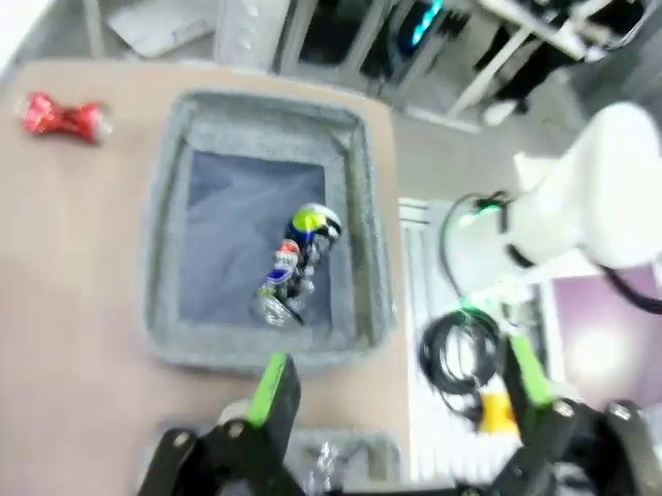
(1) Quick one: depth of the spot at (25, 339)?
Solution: 28.7 cm
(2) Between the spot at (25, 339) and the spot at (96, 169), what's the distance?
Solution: 20.9 cm
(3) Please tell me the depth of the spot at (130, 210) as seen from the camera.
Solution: 37.3 cm
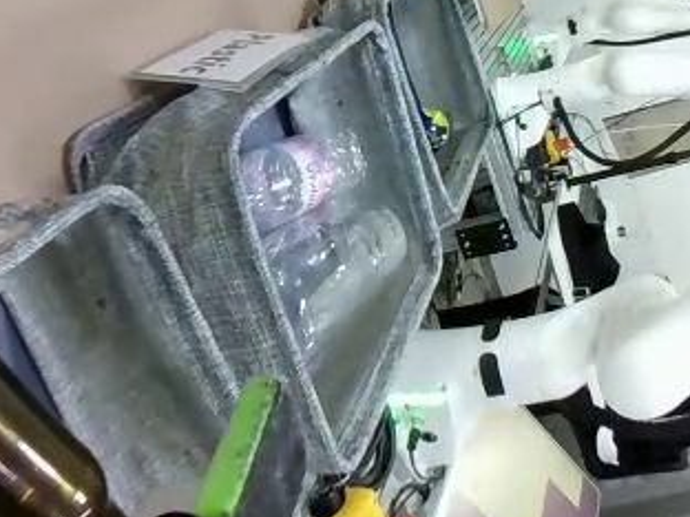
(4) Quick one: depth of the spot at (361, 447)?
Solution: 48.2 cm
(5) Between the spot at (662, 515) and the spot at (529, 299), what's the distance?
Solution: 181.4 cm
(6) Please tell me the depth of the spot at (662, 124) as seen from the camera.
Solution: 256.4 cm
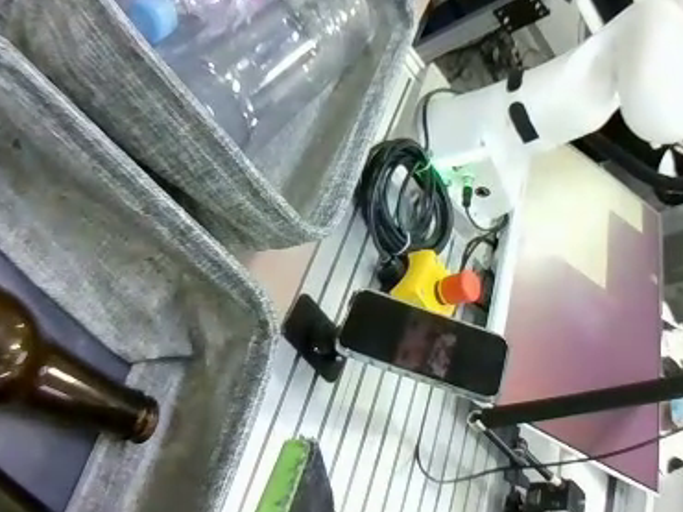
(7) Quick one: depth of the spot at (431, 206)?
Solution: 86.3 cm
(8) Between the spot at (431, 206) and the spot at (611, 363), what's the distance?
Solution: 37.3 cm
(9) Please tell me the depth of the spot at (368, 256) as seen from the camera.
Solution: 78.0 cm
